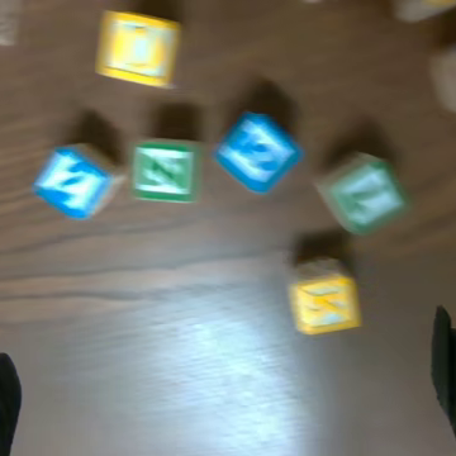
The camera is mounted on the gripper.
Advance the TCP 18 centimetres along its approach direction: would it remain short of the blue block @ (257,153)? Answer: No.
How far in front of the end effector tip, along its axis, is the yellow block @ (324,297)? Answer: 11.6 centimetres.
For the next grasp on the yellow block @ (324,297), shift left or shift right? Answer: Right.
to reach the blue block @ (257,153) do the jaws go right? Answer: Yes.
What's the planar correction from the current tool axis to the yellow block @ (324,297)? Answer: 6.0 centimetres right and 5.7 centimetres down.
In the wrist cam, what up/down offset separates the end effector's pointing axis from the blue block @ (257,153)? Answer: 1.9 centimetres up.
